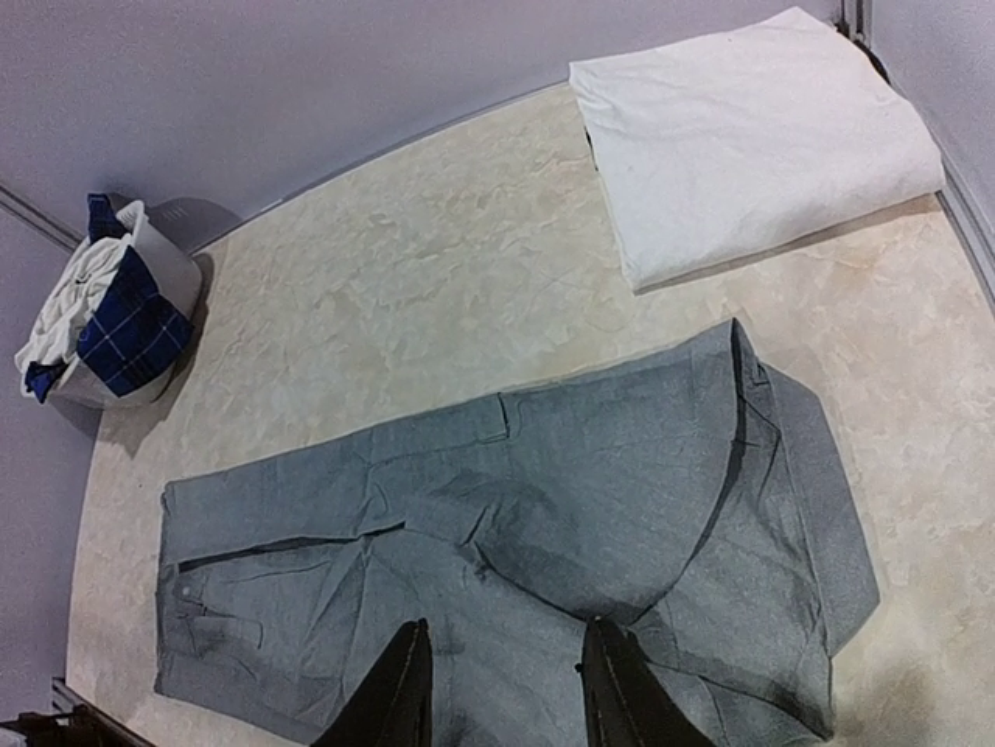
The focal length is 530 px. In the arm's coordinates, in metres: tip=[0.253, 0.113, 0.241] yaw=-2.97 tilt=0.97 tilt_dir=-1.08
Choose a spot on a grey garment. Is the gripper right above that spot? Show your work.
Grey garment: at (664, 494)
Going straight down, the gripper lands at: (667, 619)
Gap right in the image ≈ 0.006 m
Gap up in the image ≈ 0.071 m
Image right, in the arm's axes = (cos(yaw), sin(yaw)) = (cos(-2.97), sin(-2.97)) = (-0.985, -0.171)
Image up, in the arm's axes = (-sin(yaw), cos(yaw)) = (0.171, -0.985)
Move = gap right × image right + gap up × image up = 0.006 × (-0.985, -0.171) + 0.071 × (0.171, -0.985) = (0.006, -0.071) m
New position = tip + move = (0.253, 0.113) + (0.006, -0.071) = (0.259, 0.042) m
Length of the move = √(0.006² + (-0.071)²) = 0.071 m
Lined up (within 0.02 m)? 0.071 ≥ 0.02, so no
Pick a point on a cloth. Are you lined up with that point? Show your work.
Cloth: at (743, 140)
Going straight down, the gripper lands at: (667, 619)
Gap right in the image ≈ 0.118 m
Gap up in the image ≈ 0.317 m
Image right, in the arm's axes = (cos(yaw), sin(yaw)) = (cos(-2.97), sin(-2.97)) = (-0.985, -0.171)
Image up, in the arm's axes = (-sin(yaw), cos(yaw)) = (0.171, -0.985)
Move = gap right × image right + gap up × image up = 0.118 × (-0.985, -0.171) + 0.317 × (0.171, -0.985) = (-0.062, -0.332) m
New position = tip + move = (0.253, 0.113) + (-0.062, -0.332) = (0.191, -0.219) m
Length of the move = √((-0.062)² + (-0.332)²) = 0.338 m
Lined up (within 0.02 m)? 0.338 ≥ 0.02, so no
